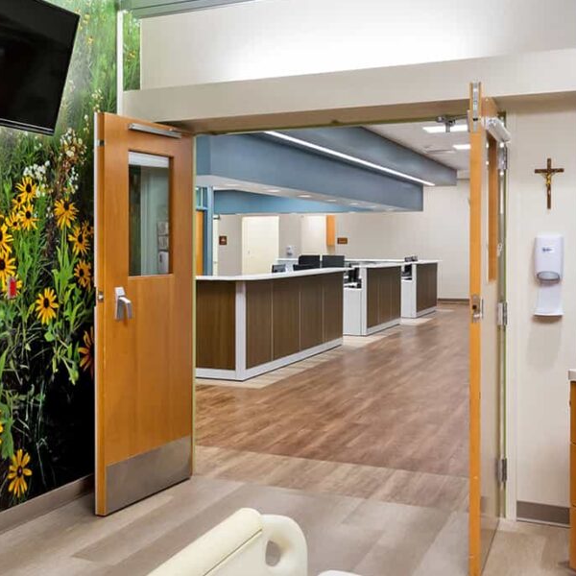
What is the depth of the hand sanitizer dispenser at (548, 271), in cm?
387.1
